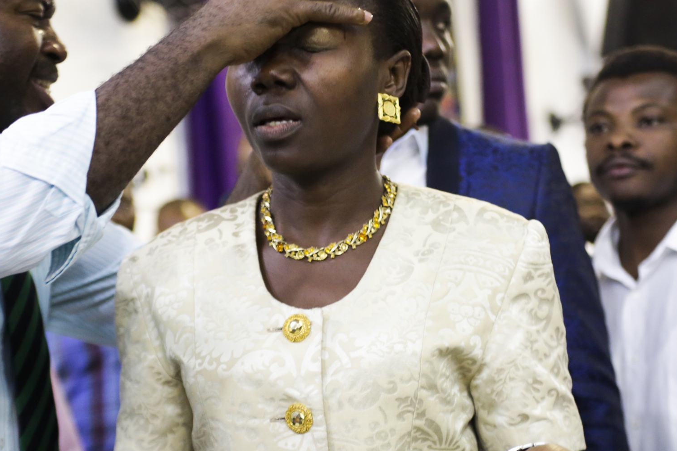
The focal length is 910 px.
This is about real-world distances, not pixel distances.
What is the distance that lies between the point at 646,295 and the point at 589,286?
59cm

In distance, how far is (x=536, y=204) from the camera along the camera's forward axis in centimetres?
175

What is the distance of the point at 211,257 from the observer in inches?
52.9

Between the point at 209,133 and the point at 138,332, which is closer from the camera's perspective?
the point at 138,332

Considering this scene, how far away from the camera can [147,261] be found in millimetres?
1372

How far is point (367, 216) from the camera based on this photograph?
1.36 metres

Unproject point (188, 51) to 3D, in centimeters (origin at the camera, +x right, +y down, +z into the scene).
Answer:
(-21, -25, 129)

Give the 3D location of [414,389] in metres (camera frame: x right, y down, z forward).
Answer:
(0.10, 0.22, 1.19)

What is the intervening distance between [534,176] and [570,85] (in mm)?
6605

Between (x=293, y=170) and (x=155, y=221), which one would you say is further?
(x=155, y=221)

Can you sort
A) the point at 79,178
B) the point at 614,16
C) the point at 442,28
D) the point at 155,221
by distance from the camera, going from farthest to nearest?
the point at 614,16, the point at 155,221, the point at 442,28, the point at 79,178

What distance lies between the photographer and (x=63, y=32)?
15.1ft

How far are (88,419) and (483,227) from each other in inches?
75.5

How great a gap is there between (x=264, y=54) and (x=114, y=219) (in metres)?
2.08

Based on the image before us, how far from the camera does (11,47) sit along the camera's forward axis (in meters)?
1.58

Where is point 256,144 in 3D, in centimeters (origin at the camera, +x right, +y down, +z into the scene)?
(-12, -12, 130)

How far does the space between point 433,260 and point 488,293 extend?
93mm

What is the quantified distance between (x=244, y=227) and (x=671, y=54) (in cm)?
169

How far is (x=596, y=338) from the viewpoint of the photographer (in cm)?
171

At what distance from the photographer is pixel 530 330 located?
122 cm

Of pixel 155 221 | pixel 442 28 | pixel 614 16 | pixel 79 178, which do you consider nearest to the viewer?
pixel 79 178

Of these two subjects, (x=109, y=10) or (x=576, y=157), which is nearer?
(x=109, y=10)

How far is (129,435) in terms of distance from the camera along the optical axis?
4.36 ft
